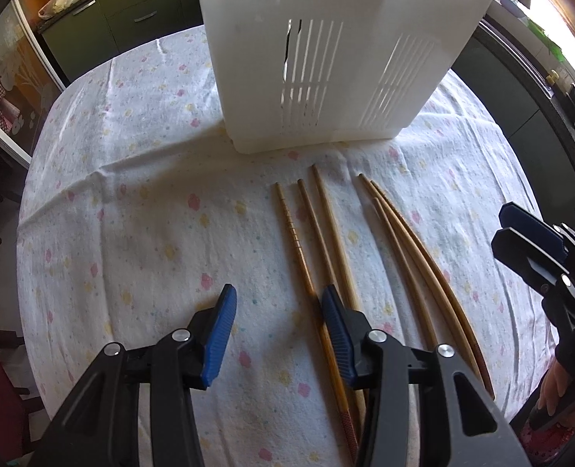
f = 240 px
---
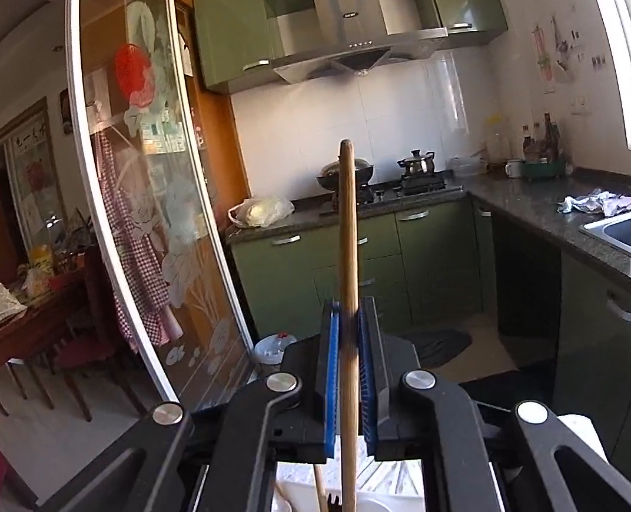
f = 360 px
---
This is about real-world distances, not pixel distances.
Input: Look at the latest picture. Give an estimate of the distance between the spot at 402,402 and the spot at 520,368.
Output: It comes to 1587 mm.
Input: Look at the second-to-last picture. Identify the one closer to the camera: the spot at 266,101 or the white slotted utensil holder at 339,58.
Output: It's the white slotted utensil holder at 339,58.
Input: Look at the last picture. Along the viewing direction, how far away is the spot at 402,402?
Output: About 78 mm.
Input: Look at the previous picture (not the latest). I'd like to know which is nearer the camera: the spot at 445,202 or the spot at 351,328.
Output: The nearer one is the spot at 351,328.
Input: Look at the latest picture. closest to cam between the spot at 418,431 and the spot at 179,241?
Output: That's the spot at 418,431.
